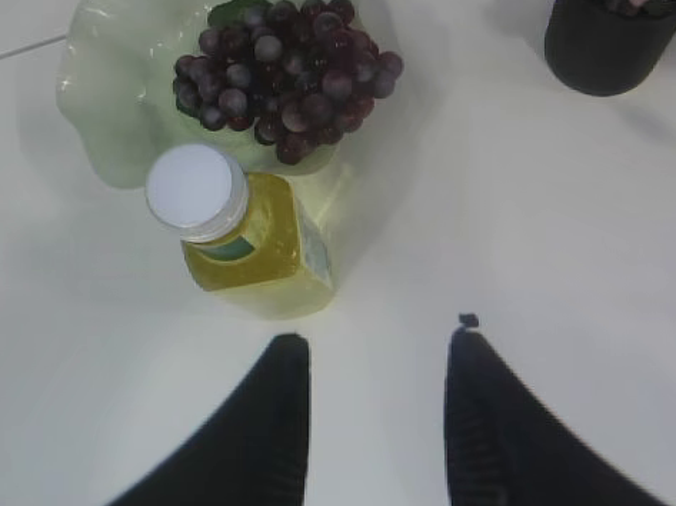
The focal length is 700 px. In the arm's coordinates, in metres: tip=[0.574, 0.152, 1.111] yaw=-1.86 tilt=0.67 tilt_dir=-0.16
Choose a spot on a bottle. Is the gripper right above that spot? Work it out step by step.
Bottle: pixel (242, 236)
Where the gripper would land: (424, 413)
Error right in the image: about -0.078 m
Error up in the image: about 0.077 m
Image right, in the arm's axes = (cos(yaw), sin(yaw)) = (cos(-1.86), sin(-1.86)) = (-0.285, -0.958)
Image up, in the arm's axes = (-sin(yaw), cos(yaw)) = (0.958, -0.285)
Move = error right * image right + error up * image up = -0.078 * (-0.285, -0.958) + 0.077 * (0.958, -0.285) = (0.096, 0.053) m
New position = tip + move = (0.574, 0.152) + (0.096, 0.053) = (0.670, 0.205) m
Distance to move = sqrt(0.096^2 + 0.053^2) = 0.110 m
Lined up (within 0.02 m)? 0.110 >= 0.02, so no
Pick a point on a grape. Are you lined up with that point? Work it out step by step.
Grape: pixel (285, 70)
Where the gripper would land: (424, 413)
Error right in the image: about -0.086 m
Error up in the image: about 0.214 m
Image right, in the arm's axes = (cos(yaw), sin(yaw)) = (cos(-1.86), sin(-1.86)) = (-0.285, -0.958)
Image up, in the arm's axes = (-sin(yaw), cos(yaw)) = (0.958, -0.285)
Move = error right * image right + error up * image up = -0.086 * (-0.285, -0.958) + 0.214 * (0.958, -0.285) = (0.230, 0.021) m
New position = tip + move = (0.574, 0.152) + (0.230, 0.021) = (0.804, 0.173) m
Distance to move = sqrt(0.230^2 + 0.021^2) = 0.231 m
Lined up (within 0.02 m)? 0.231 >= 0.02, so no
